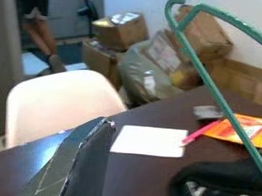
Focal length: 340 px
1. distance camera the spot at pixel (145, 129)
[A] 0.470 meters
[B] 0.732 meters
[B]
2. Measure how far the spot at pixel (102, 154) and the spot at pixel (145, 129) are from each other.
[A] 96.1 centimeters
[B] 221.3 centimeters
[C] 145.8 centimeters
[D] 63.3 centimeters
[D]
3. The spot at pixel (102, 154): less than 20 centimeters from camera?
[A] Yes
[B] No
[A]
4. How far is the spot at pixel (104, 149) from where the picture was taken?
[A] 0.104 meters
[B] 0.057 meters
[A]
